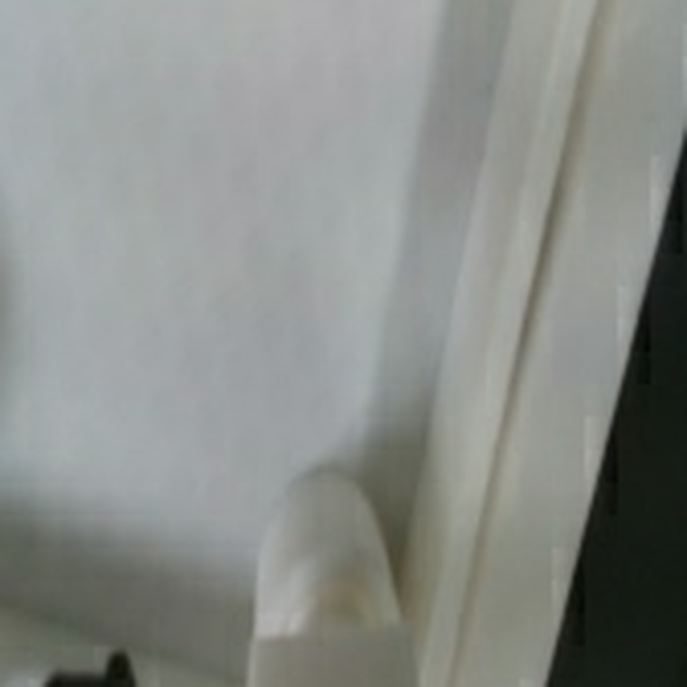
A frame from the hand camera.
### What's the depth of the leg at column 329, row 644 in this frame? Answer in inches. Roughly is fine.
5 inches

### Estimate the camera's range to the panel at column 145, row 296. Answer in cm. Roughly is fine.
15 centimetres

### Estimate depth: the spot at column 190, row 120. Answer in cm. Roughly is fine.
14 centimetres

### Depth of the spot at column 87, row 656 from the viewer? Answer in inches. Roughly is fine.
6 inches

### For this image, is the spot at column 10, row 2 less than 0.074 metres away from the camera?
No

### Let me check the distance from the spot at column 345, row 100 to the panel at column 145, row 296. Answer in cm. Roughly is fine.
5 centimetres

